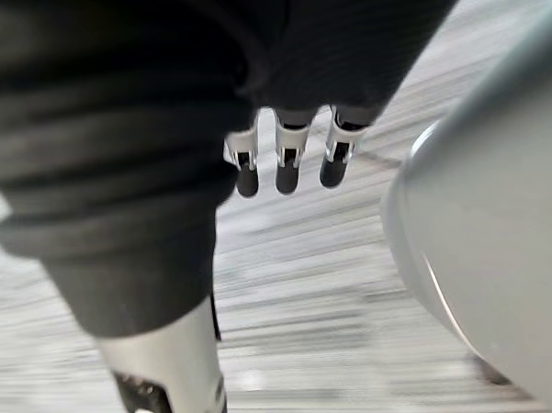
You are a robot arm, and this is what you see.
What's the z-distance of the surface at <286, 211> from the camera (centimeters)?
57.5 cm

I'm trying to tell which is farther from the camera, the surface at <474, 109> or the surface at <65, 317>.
The surface at <65, 317>

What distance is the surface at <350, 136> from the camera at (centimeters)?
14.2 cm

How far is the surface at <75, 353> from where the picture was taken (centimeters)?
83.7 cm

